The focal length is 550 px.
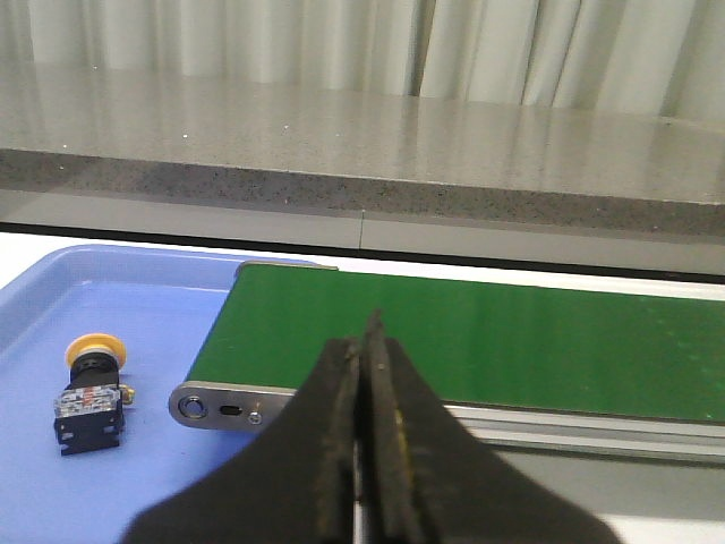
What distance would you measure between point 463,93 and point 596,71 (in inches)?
10.95

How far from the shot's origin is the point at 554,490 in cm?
34.6

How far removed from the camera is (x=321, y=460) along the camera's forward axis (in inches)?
2.80

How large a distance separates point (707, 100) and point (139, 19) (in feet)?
3.79

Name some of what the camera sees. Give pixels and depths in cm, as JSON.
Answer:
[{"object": "blue tray", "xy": [159, 297], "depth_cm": 51.0}, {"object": "green belt", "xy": [476, 340], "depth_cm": 36.8}]

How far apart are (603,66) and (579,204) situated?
2.315 feet

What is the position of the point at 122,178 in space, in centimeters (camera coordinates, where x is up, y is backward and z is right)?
(7.3, -59.5, -25.6)

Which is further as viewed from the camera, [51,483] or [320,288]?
[320,288]

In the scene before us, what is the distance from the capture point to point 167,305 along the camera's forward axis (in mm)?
499

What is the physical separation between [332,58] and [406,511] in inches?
45.12

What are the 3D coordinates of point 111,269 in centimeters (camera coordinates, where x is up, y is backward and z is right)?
(-2.1, -52.7, -23.8)

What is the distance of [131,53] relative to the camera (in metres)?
1.11

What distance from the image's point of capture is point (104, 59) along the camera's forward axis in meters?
1.11

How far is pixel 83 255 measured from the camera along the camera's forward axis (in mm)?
522

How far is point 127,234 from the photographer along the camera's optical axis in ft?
2.07

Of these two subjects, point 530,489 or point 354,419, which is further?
point 354,419

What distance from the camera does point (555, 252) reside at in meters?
0.63

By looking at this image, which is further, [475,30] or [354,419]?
[475,30]
